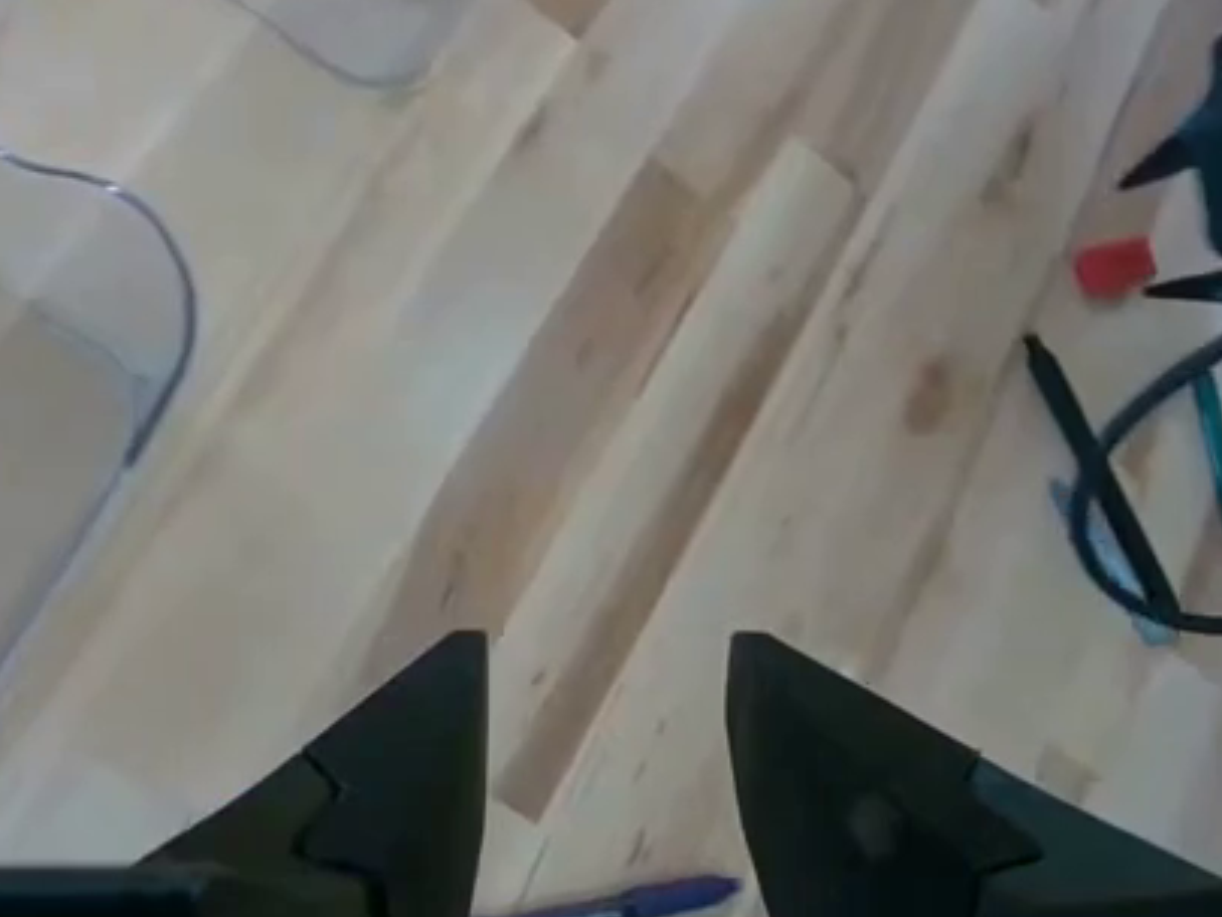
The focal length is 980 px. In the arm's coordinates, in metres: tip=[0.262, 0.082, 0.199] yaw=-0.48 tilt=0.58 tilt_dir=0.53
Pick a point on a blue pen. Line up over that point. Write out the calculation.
Blue pen: pixel (601, 912)
Going straight down, the gripper lands at: (346, 659)
Error right in the picture ≈ 0.088 m
Error up in the picture ≈ -0.086 m
Picture right, in the arm's axes = (cos(yaw), sin(yaw)) = (cos(-0.48), sin(-0.48)) = (0.887, -0.462)
Picture up, in the arm's axes = (-sin(yaw), cos(yaw)) = (0.462, 0.887)
Move = error right × picture right + error up × picture up = 0.088 × (0.887, -0.462) + (-0.086) × (0.462, 0.887) = (0.038, -0.117) m
New position = tip + move = (0.262, 0.082) + (0.038, -0.117) = (0.300, -0.035) m
Length of the move = √(0.038² + (-0.117)²) = 0.123 m
Already lined up (within 0.02 m)? 0.123 ≥ 0.02, so no
